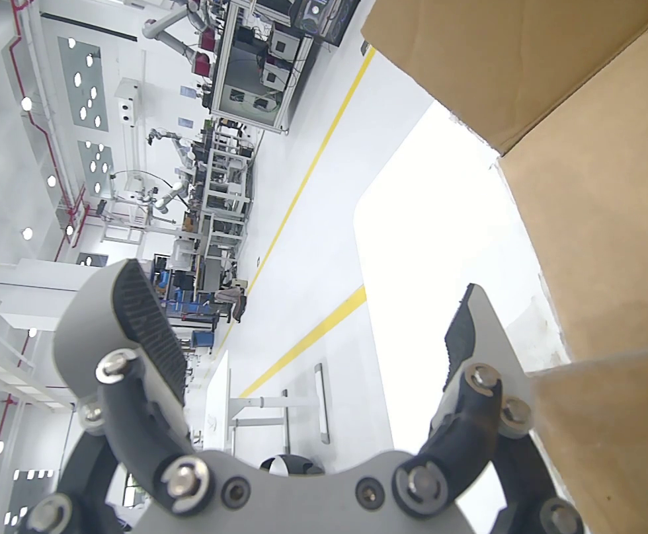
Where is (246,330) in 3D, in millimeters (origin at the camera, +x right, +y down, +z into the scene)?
(-1042, 848, 4201)

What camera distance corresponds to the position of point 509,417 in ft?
0.26

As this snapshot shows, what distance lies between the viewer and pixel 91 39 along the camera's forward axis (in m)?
6.12

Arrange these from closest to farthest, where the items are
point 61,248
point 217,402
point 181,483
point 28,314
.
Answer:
point 181,483, point 217,402, point 28,314, point 61,248

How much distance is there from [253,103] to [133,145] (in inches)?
207.89

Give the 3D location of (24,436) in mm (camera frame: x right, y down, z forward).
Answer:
(-6597, 3746, 6177)

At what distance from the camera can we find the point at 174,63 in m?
6.42

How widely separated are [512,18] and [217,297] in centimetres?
483.7

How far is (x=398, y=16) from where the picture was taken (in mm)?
187

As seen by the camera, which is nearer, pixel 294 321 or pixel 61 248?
pixel 294 321

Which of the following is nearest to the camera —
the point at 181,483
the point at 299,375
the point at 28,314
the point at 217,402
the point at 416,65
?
the point at 181,483

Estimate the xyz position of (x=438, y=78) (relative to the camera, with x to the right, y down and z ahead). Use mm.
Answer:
(71, -117, 197)

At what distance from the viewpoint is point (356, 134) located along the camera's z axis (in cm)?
207.9

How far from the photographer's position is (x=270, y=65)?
9.752ft

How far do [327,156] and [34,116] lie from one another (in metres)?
7.89

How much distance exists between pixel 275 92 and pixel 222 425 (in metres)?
3.09

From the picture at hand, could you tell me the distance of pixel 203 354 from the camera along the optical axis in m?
6.95

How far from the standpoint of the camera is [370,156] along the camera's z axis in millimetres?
1896

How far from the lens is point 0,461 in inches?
225.79

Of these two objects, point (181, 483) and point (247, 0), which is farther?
point (247, 0)

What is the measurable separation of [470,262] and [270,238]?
3395mm

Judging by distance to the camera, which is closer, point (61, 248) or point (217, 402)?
point (217, 402)

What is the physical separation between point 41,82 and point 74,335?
365.88 inches
